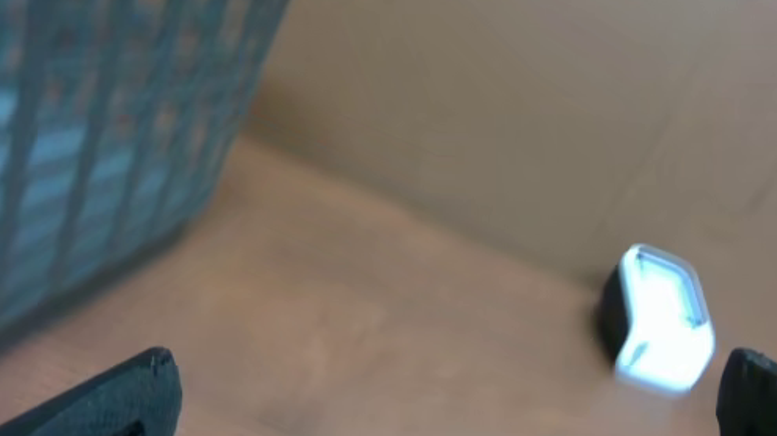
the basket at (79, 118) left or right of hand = left
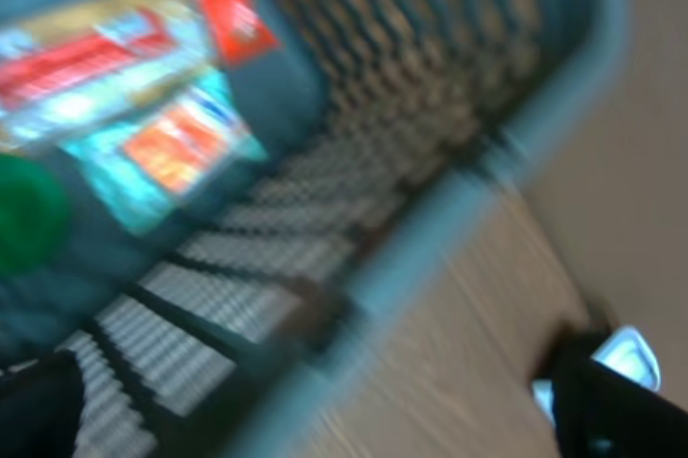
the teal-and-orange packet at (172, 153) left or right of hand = left
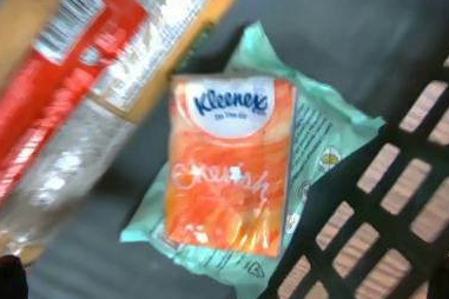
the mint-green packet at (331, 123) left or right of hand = right
